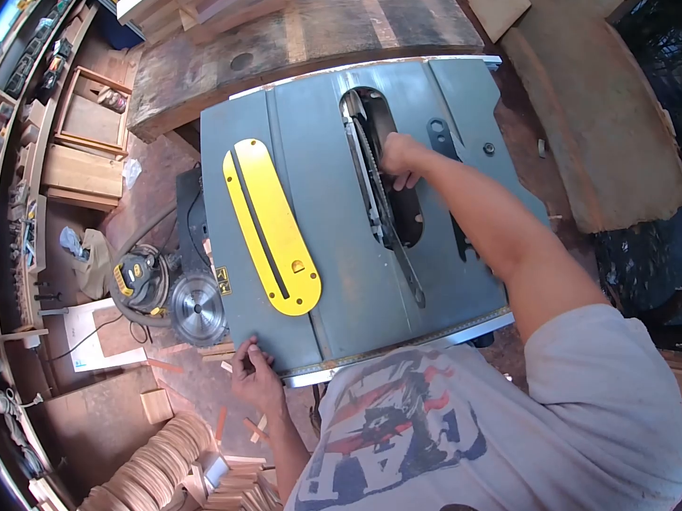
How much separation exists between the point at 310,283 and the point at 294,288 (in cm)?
2.9

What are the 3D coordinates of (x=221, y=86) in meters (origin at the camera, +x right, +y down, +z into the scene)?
(-0.298, -0.392, 0.563)

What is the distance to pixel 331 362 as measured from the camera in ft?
1.631

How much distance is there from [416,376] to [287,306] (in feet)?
0.800

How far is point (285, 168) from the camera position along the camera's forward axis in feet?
1.694

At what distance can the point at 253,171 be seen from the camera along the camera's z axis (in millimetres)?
497

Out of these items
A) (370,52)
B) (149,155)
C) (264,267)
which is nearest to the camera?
(264,267)

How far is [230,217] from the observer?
494 millimetres

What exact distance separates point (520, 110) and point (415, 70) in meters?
1.354

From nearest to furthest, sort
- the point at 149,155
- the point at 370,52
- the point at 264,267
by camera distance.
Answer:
the point at 264,267 → the point at 370,52 → the point at 149,155

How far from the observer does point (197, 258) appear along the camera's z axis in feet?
2.756

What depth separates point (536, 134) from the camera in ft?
4.500

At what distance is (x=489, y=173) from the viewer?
0.490 metres

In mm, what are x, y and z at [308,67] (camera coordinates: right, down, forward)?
(-91, -434, 570)

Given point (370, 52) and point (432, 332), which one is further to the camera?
point (370, 52)

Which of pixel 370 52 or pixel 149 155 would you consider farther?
pixel 149 155

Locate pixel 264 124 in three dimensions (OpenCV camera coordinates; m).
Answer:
(-0.159, -0.257, 0.526)

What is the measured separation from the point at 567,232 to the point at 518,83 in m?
1.037

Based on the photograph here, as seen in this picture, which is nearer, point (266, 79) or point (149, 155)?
point (266, 79)

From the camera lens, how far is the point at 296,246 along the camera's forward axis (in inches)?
18.89

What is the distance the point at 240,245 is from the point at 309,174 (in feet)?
0.574

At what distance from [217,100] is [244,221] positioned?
35.5 cm

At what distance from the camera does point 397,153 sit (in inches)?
16.71
